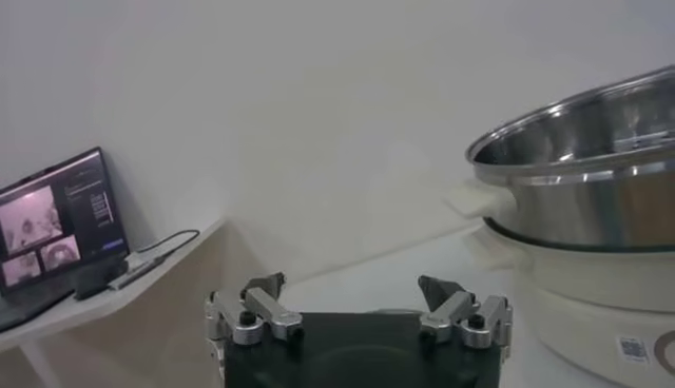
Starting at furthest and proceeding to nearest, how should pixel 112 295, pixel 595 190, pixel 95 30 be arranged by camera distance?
pixel 95 30 → pixel 112 295 → pixel 595 190

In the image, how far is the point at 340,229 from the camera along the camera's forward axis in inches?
30.17

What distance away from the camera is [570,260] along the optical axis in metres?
0.279

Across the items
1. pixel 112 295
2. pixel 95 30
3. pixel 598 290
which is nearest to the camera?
pixel 598 290

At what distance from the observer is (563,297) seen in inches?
12.18

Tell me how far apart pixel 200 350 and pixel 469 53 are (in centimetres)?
92.5

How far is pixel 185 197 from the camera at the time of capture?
0.800m

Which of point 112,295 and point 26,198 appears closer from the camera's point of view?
point 112,295

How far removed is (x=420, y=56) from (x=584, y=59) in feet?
0.969

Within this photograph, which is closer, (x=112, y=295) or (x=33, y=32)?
(x=112, y=295)

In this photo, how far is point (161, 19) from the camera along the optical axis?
0.727m

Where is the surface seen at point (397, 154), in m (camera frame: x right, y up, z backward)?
(0.120, 0.085, -0.719)

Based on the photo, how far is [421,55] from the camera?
676 millimetres

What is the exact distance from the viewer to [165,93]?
75.9 centimetres

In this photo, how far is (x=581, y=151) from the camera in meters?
0.435

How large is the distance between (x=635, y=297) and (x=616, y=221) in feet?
0.218

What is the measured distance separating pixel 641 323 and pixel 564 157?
0.236 meters

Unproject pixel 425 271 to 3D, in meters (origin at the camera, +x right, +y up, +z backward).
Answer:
(0.156, -0.137, -0.626)

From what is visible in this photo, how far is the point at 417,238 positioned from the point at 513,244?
1.397 feet

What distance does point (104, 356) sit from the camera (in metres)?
0.917

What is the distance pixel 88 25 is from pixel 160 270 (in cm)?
59.7

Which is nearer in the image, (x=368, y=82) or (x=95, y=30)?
(x=368, y=82)

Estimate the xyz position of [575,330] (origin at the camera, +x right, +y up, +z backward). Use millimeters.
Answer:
(215, -123, -313)
